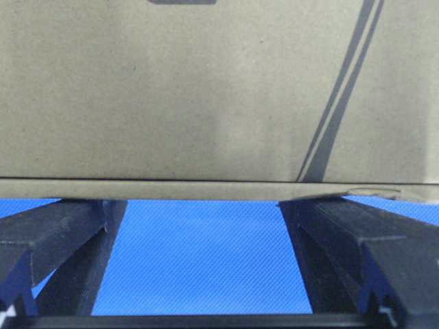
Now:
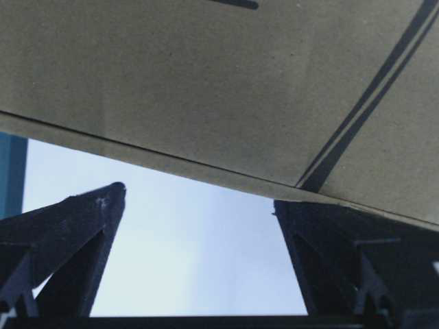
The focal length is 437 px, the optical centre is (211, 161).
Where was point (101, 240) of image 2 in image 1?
on the gripper
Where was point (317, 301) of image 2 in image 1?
on the gripper
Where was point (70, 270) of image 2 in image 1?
on the gripper
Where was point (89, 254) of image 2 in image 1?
on the gripper
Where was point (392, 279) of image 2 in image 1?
on the gripper
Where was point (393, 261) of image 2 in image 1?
on the gripper
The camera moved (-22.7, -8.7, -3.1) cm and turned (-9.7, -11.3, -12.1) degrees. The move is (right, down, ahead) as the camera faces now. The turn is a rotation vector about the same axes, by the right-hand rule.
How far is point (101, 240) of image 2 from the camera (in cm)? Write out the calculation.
Match in image 1: it moves with the camera, so can't triangulate
Depth ≈ 13.4 cm
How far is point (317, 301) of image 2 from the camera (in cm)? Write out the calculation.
Match in image 1: it moves with the camera, so can't triangulate
Depth ≈ 12.1 cm
